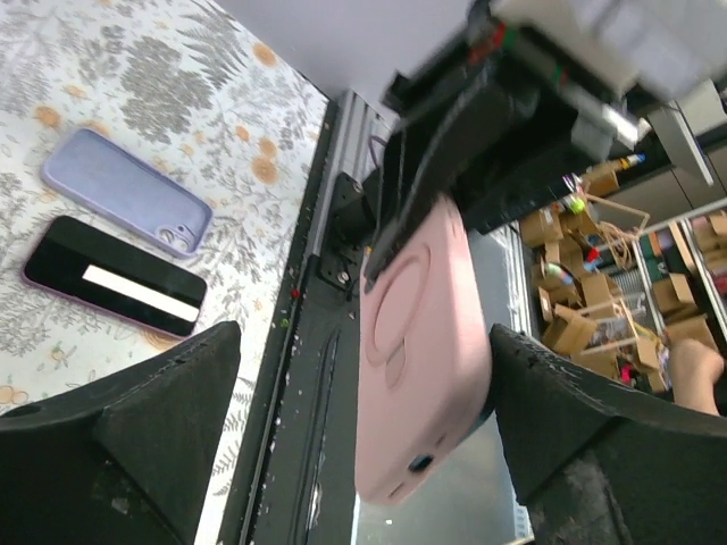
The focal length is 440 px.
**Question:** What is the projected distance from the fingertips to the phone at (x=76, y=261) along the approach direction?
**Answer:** 172 mm

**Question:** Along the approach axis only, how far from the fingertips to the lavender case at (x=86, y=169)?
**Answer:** 264 mm

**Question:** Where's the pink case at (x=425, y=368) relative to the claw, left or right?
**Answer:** Right

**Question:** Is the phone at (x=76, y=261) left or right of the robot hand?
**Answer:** Left

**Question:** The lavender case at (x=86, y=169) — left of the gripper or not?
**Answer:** Yes

